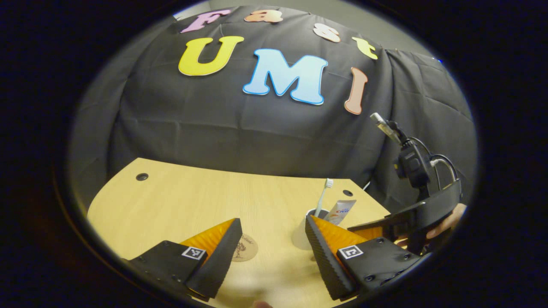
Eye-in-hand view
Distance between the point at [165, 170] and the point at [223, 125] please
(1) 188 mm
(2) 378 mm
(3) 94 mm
2
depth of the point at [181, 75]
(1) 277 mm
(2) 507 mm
2
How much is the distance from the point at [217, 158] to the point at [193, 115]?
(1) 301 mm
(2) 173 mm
1
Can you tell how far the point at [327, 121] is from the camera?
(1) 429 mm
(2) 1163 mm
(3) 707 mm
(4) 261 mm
3
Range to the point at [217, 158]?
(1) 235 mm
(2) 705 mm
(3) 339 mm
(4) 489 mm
2
